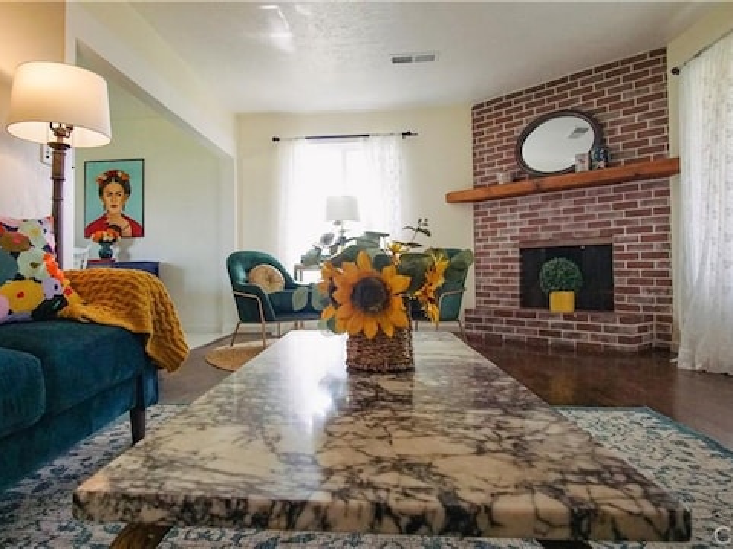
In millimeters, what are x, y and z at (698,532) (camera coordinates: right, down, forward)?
(734, 576, 1121)

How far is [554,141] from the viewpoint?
14.4 ft

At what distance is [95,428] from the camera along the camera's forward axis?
1.35 m

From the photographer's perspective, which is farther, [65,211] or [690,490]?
[65,211]

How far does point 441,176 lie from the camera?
494 centimetres

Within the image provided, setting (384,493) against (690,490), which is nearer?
(384,493)

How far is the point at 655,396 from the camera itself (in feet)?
7.75

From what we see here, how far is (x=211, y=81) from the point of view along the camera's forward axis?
4097 mm

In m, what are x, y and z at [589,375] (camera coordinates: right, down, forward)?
(1.28, 0.59, 2.87)

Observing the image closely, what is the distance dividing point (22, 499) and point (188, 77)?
349 centimetres

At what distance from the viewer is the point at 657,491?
467mm

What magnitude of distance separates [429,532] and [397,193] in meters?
4.59

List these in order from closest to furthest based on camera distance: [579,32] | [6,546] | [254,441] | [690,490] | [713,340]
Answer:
1. [254,441]
2. [6,546]
3. [690,490]
4. [713,340]
5. [579,32]

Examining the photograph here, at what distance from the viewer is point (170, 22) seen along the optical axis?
309 centimetres

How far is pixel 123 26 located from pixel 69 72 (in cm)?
120

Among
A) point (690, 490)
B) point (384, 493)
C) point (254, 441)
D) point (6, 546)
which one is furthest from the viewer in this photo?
point (690, 490)

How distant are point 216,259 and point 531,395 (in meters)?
4.51

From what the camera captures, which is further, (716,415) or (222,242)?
(222,242)

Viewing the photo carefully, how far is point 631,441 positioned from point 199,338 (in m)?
3.66

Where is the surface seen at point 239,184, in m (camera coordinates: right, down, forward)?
(-1.37, -0.97, 4.99)

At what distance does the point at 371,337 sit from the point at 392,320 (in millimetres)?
53

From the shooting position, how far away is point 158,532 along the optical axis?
0.51 meters

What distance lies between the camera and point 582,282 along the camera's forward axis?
436cm
